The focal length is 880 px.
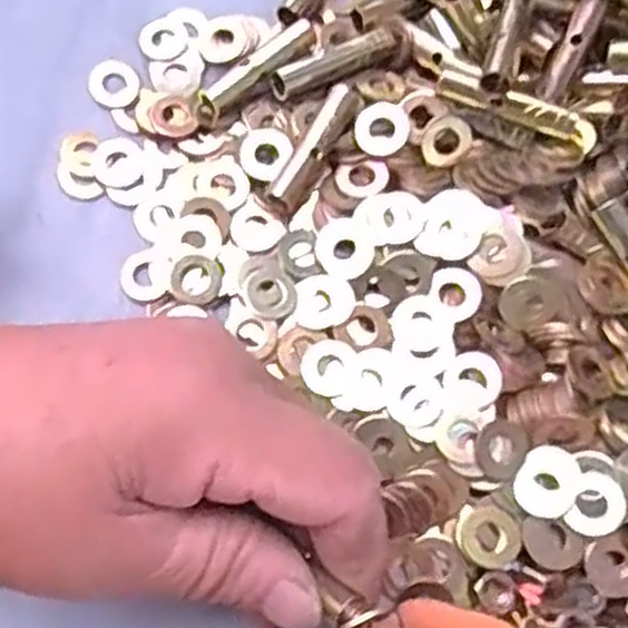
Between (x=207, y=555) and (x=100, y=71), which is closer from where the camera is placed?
(x=207, y=555)

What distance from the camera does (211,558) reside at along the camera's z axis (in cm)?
20.4

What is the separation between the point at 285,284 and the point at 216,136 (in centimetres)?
5.6

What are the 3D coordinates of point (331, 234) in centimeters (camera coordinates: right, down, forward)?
(0.5, -2.5, 27.4)

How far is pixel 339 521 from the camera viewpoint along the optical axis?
202 mm

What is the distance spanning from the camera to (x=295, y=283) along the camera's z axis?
272 millimetres

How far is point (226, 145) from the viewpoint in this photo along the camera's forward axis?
283mm

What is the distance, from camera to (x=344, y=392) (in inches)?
10.36

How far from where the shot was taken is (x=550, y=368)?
10.67 inches

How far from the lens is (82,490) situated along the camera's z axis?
0.602ft

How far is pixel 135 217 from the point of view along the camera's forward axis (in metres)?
0.27

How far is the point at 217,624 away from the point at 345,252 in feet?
0.38

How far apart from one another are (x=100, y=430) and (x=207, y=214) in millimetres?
109

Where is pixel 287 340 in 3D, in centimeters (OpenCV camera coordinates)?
(-0.8, 0.8, 26.6)

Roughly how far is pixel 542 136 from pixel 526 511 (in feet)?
0.38

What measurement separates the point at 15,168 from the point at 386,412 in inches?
5.38

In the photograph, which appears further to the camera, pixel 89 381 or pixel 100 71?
pixel 100 71

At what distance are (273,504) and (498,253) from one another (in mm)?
119

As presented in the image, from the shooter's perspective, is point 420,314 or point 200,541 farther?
point 420,314

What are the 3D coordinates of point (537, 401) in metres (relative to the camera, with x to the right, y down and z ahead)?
(0.064, 0.025, 0.266)

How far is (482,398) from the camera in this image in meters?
0.26
